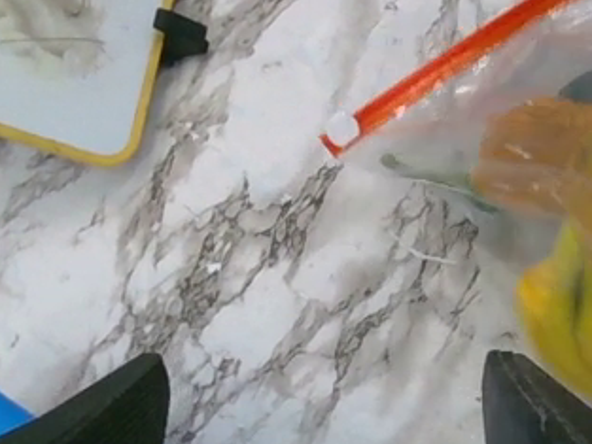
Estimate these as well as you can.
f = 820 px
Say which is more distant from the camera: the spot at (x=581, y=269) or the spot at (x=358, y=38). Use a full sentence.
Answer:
Looking at the spot at (x=581, y=269) and the spot at (x=358, y=38), the one further back is the spot at (x=358, y=38).
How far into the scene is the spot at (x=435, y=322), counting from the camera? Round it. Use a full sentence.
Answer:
In this image, the depth of the spot at (x=435, y=322) is roughly 0.41 m.
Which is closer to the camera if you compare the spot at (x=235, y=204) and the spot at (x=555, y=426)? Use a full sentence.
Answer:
Between the spot at (x=235, y=204) and the spot at (x=555, y=426), the one more in the foreground is the spot at (x=555, y=426).
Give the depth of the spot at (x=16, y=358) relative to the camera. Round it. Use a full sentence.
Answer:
The z-distance from the camera to the spot at (x=16, y=358) is 0.48 m.
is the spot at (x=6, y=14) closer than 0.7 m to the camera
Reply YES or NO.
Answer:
YES
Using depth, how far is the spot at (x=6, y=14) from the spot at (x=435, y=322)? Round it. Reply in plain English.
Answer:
Straight-line distance, the spot at (x=6, y=14) to the spot at (x=435, y=322): 0.29 m.
